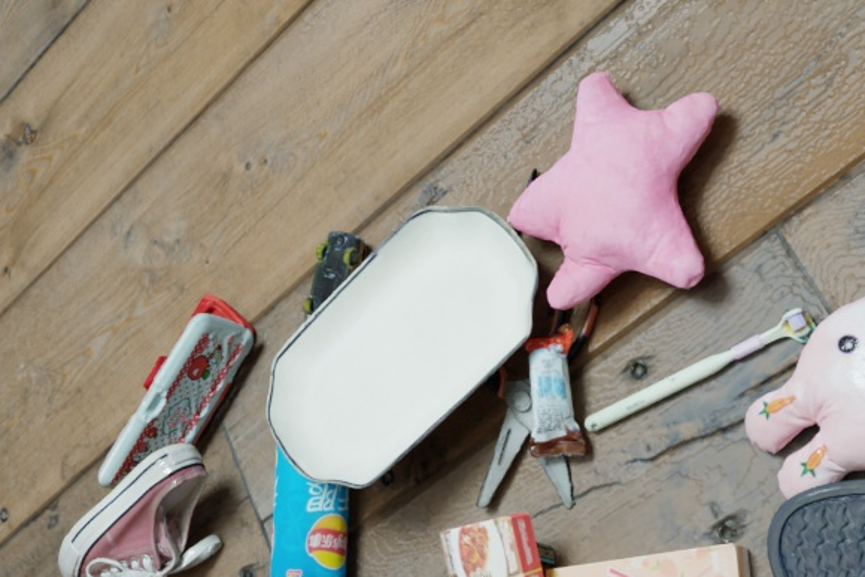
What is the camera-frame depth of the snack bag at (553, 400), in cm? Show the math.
Opposite edges: (547, 335), (563, 457)
True span across the line of sight ≈ 9.7 cm
Span in the image = sqrt((563 - 547)^2 + (457 - 335)^2) = 123 px
Focal length ≈ 1370 px
Distance = focal length * true span / span in the image = 1370 * 9.7 / 123 = 108.0 cm
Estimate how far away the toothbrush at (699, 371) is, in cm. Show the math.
Opposite edges: (588, 432), (811, 317)
True span across the line of sight ≈ 18.8 cm
Span in the image = sqrt((811 - 588)^2 + (432 - 317)^2) = 251 px
Distance = focal length * true span / span in the image = 1370 * 18.8 / 251 = 102.6 cm
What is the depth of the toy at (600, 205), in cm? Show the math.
Opposite edges: (590, 74), (588, 300)
True span across the line of sight ≈ 17.7 cm
Span in the image = sqrt((590 - 588)^2 + (300 - 74)^2) = 226 px
Distance = focal length * true span / span in the image = 1370 * 17.7 / 226 = 107.3 cm
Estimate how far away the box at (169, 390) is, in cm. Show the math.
Opposite edges: (224, 300), (106, 487)
True span across the line of sight ≈ 21.6 cm
Span in the image = sqrt((224 - 106)^2 + (487 - 300)^2) = 221 px
Distance = focal length * true span / span in the image = 1370 * 21.6 / 221 = 133.9 cm
